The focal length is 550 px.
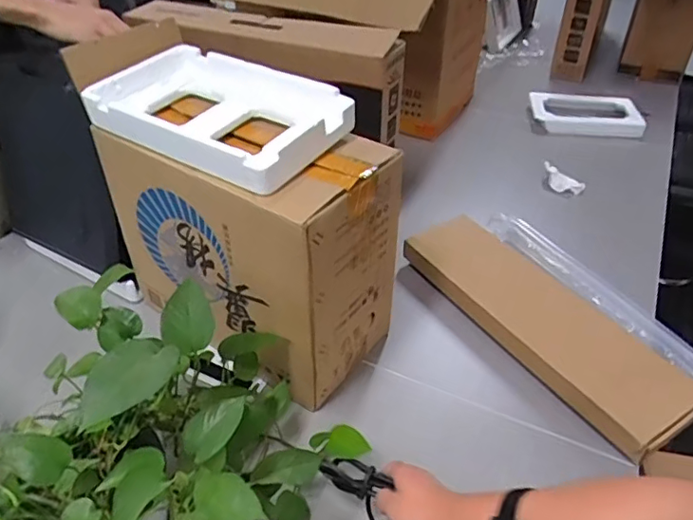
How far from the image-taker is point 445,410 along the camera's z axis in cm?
82.1

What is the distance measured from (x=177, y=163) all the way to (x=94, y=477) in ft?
1.180

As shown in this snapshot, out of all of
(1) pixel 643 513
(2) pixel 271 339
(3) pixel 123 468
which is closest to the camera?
(1) pixel 643 513

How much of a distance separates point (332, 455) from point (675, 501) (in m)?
0.392

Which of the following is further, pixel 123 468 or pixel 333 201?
pixel 333 201

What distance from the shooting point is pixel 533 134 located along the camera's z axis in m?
1.471

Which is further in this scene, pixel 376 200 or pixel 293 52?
pixel 293 52

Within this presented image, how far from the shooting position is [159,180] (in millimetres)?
723

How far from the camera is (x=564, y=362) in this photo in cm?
83.9

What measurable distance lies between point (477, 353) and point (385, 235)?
284 millimetres

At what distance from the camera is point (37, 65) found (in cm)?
83.6

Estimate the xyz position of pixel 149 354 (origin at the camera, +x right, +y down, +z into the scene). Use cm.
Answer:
(-18.7, 9.0, 52.7)

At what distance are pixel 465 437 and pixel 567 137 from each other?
3.230 ft

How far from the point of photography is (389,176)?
718 millimetres

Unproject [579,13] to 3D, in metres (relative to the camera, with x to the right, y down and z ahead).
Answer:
(0.664, -0.701, 1.576)

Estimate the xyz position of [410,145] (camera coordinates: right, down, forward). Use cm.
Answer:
(17.2, -30.6, 148.2)

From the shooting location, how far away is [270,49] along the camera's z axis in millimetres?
984

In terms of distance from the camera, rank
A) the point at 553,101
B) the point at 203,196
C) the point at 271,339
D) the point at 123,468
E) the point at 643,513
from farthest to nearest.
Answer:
the point at 553,101 > the point at 271,339 > the point at 203,196 > the point at 123,468 > the point at 643,513

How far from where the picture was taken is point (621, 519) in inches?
16.16

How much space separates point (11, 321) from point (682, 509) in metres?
1.031

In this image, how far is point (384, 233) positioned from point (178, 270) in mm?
316

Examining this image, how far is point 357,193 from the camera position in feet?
2.133
